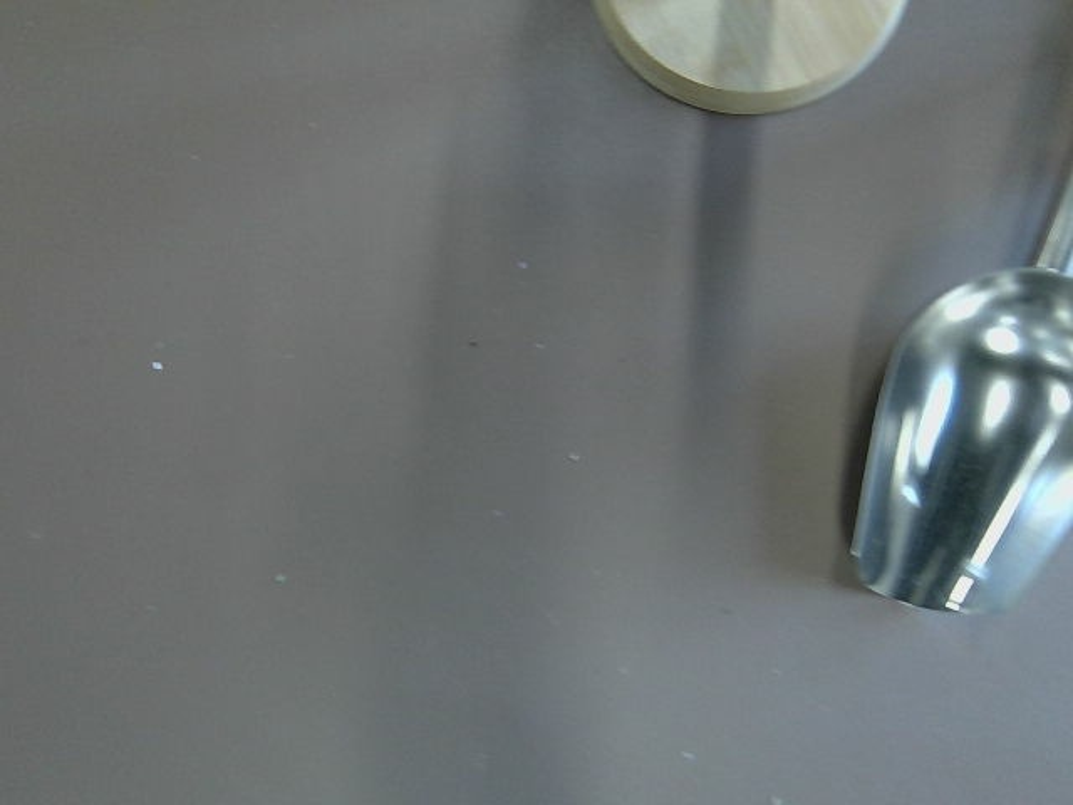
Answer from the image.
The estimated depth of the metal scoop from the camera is 325 mm.
